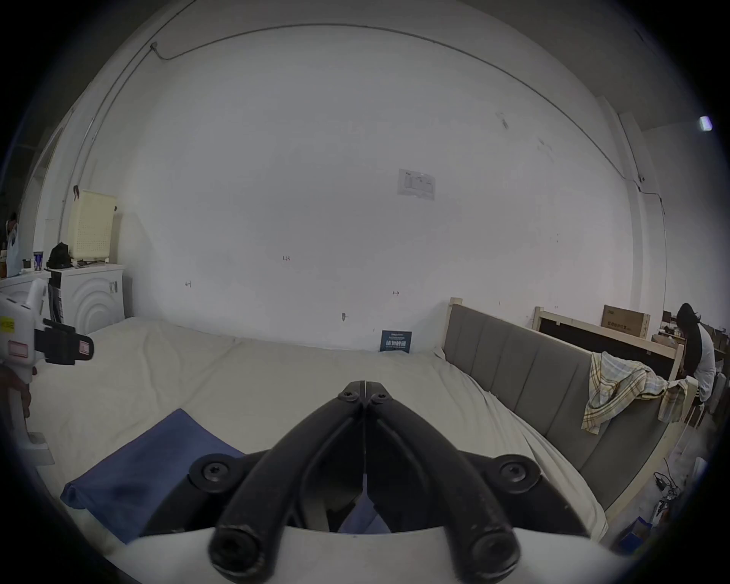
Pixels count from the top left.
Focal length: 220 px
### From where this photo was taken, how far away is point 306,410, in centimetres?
57.3

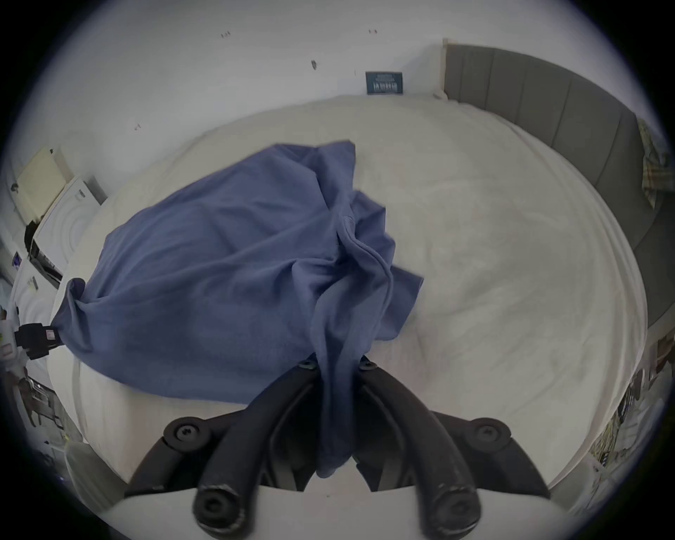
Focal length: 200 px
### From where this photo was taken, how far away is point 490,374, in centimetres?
10.9

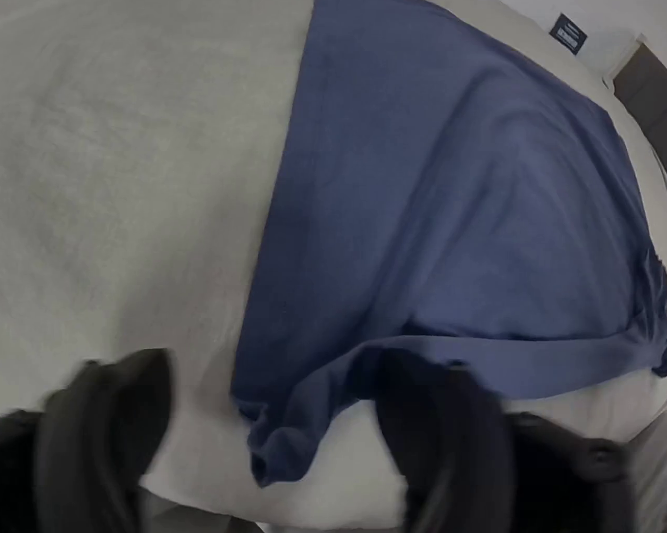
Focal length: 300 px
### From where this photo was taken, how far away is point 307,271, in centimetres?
14.2

